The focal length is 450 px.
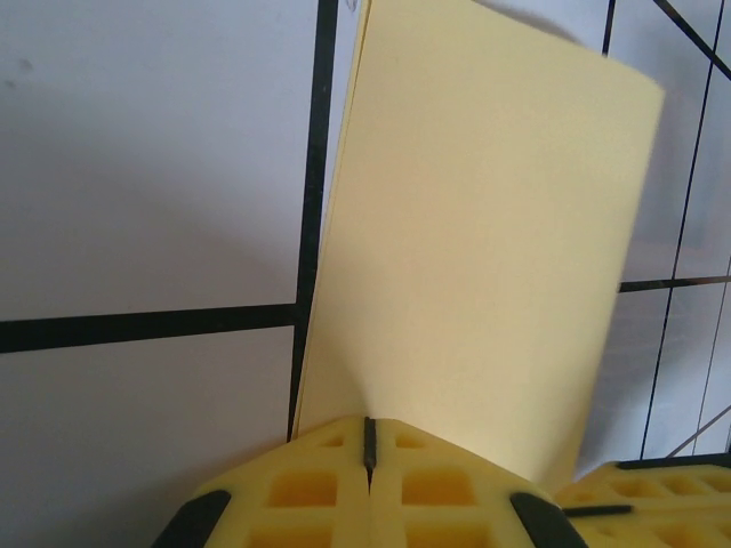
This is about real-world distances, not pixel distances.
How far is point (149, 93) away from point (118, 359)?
37 millimetres

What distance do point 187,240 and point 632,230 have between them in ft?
0.536

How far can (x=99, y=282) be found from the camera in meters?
0.060

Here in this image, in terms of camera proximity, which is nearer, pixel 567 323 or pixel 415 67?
pixel 415 67

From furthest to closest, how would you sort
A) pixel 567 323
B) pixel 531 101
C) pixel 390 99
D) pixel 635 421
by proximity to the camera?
pixel 635 421
pixel 567 323
pixel 531 101
pixel 390 99

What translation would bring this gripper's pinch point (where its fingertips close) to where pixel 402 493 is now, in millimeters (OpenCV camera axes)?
(4, -2, -27)

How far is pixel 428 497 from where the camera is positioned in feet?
0.238

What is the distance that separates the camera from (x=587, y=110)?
0.407ft

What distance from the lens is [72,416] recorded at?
0.060 meters

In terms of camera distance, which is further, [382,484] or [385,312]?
[385,312]

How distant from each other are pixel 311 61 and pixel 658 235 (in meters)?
0.174

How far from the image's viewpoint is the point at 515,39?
10.2cm

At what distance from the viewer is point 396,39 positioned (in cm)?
8.4

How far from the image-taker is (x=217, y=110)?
66 millimetres

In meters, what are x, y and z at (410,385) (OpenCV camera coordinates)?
(0.011, 0.024, 0.102)

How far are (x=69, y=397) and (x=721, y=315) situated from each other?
341 millimetres

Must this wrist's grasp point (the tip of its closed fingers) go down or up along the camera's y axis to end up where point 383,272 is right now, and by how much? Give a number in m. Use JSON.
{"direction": "up", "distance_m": 0.035}

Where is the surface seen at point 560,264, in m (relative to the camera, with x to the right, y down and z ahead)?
(0.058, -0.004, 0.134)

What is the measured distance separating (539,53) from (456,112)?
1.27 inches

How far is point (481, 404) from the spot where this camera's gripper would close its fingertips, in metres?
0.041

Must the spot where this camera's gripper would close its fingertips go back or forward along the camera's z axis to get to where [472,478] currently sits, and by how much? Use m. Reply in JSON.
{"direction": "back", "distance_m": 0.026}

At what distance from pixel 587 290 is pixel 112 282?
0.140 m

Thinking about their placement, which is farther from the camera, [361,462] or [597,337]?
[597,337]

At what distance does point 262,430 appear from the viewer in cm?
8.0

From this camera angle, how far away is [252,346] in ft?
0.249

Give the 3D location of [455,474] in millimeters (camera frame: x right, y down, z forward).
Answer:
(14, 31, 70)

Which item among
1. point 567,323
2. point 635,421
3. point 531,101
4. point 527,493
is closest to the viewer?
point 527,493
